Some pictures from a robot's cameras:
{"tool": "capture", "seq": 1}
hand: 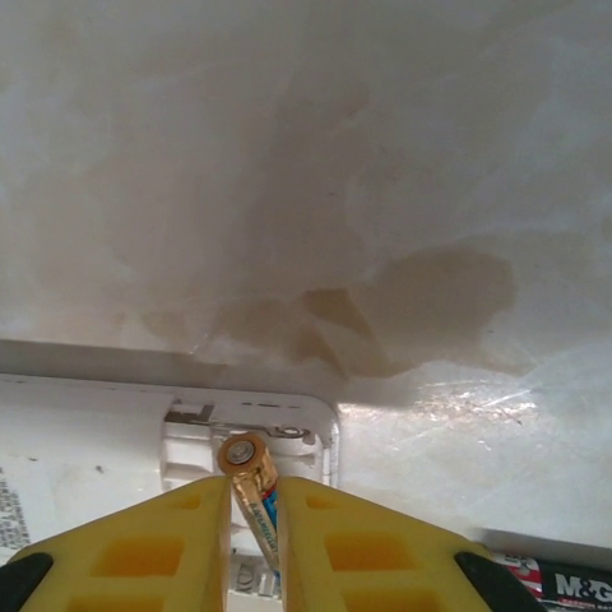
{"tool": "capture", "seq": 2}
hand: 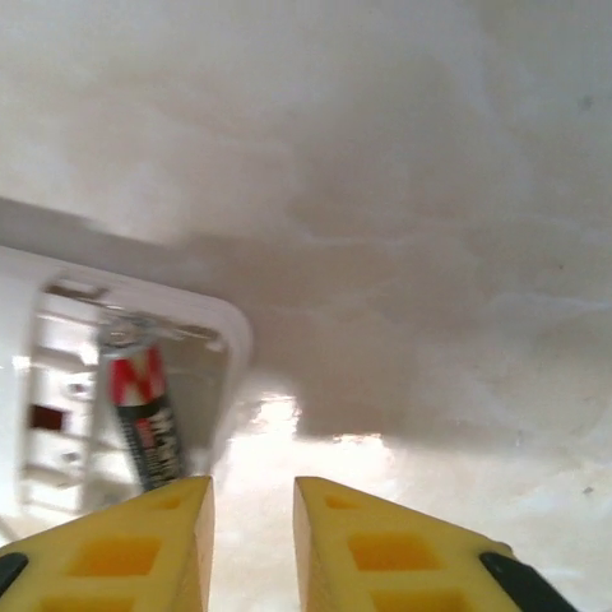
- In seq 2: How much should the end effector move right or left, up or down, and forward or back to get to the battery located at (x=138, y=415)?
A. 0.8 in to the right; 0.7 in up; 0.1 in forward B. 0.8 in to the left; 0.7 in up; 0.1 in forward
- B
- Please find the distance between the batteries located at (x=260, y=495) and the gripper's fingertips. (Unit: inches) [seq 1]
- 0.3 in
